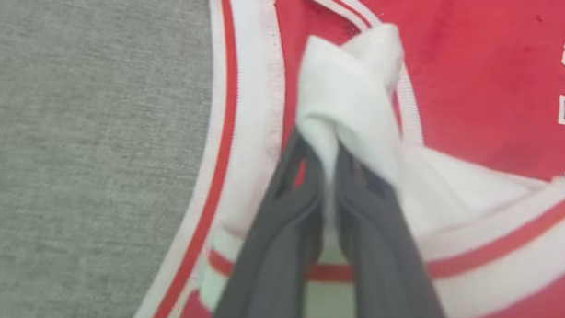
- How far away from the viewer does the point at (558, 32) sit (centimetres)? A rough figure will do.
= 19
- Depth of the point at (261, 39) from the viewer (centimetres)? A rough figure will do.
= 16
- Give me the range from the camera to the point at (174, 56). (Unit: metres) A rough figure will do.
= 0.16
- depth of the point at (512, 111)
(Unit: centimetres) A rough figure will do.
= 17
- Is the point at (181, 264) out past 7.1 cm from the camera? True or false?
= true
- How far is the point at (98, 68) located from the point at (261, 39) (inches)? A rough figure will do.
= 2
